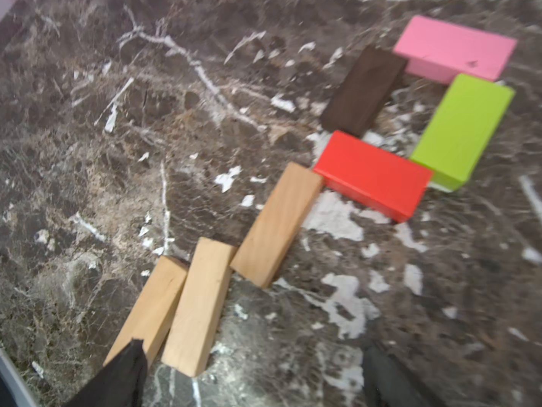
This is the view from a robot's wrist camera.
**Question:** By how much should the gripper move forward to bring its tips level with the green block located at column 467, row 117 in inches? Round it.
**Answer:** approx. 4 in

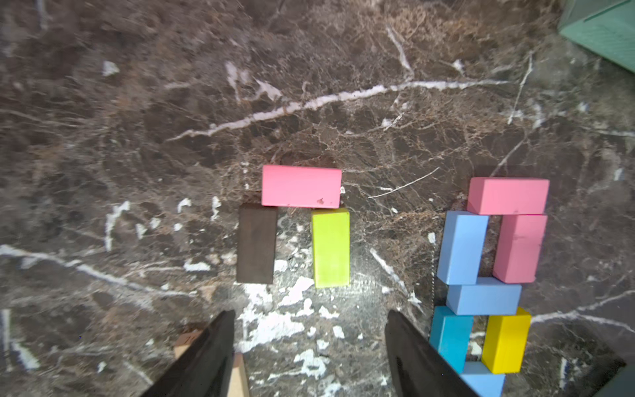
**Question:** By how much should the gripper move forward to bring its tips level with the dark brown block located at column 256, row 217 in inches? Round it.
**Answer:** approx. 3 in

